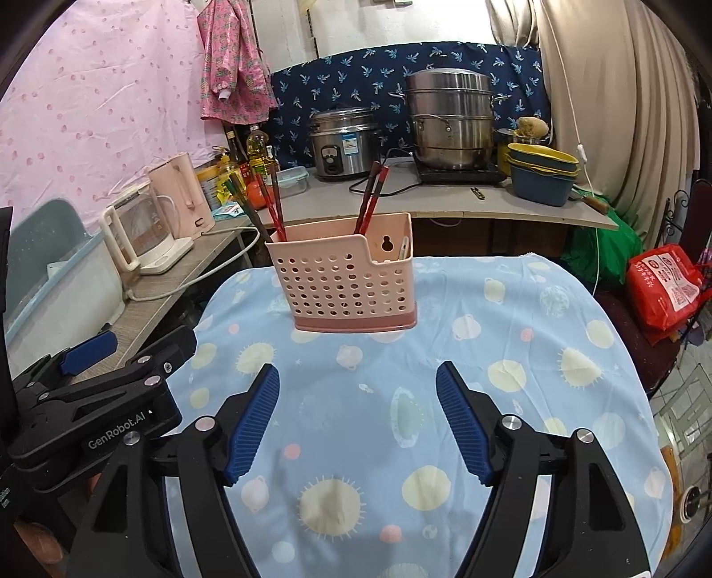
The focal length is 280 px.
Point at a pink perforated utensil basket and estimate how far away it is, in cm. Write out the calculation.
Pixel: (337, 279)
Opposite edges: (281, 282), (412, 269)
Size in the image = √((412 − 281)² + (282 − 269)²) = 132 px
True size ≈ 17.7 cm
Distance = focal length × true size ÷ size in the image = 280 × 17.7 ÷ 132 = 37.5 cm
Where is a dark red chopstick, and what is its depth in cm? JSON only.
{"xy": [384, 171], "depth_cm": 31.1}
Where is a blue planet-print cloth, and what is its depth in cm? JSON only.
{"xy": [359, 484], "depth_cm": 22.6}
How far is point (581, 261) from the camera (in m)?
0.681
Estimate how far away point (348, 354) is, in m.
0.361
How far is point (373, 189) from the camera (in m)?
0.324
